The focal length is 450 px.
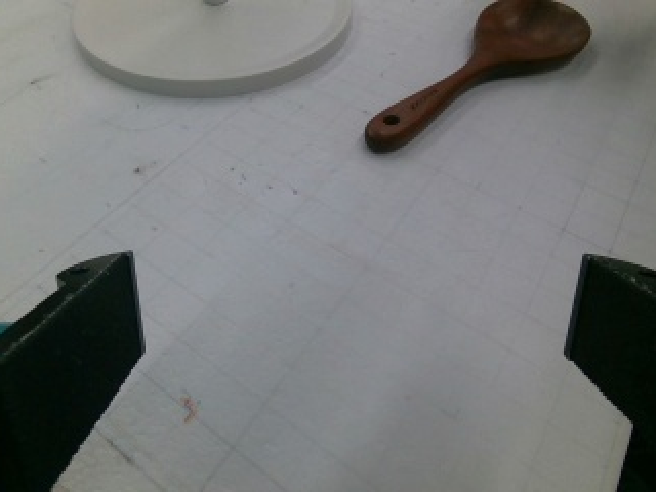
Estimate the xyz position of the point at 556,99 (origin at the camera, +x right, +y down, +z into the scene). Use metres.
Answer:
(0.150, -0.097, 0.298)

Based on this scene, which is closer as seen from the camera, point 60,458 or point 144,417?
point 60,458

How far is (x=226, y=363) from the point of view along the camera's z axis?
18.4 centimetres

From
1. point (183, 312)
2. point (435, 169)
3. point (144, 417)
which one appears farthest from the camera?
point (435, 169)

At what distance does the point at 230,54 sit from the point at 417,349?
0.744 ft

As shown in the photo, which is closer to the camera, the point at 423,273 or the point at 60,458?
the point at 60,458

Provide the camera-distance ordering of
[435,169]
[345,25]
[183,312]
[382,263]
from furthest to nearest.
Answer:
[345,25], [435,169], [382,263], [183,312]

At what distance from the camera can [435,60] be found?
0.319 meters

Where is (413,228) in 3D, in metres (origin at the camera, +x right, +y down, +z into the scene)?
(0.043, -0.009, 0.230)

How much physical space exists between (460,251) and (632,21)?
0.289 metres

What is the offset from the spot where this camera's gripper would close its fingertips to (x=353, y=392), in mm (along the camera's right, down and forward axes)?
(5, 52, 66)

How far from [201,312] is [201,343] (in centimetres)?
1.5

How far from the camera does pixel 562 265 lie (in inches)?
8.71

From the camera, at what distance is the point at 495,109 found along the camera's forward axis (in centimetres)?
28.9

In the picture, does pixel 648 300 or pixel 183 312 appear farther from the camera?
pixel 183 312

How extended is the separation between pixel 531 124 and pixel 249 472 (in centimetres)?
25.4

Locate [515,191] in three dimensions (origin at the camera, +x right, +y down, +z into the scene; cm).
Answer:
(10.3, -3.0, 24.9)

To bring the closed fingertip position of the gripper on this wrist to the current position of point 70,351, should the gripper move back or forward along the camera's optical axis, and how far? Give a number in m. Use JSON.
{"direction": "back", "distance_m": 0.044}

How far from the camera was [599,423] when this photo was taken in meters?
0.179

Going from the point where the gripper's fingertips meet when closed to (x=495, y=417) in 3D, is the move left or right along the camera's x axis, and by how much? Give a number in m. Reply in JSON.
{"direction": "right", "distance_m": 0.061}

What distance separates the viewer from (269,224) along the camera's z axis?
22.7 centimetres

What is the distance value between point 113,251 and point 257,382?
0.098m

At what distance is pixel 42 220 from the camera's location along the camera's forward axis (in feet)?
0.728

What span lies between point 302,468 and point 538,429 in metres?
0.093

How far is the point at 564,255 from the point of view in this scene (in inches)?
8.86

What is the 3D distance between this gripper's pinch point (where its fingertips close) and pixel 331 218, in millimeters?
120

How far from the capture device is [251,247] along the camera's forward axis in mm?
219
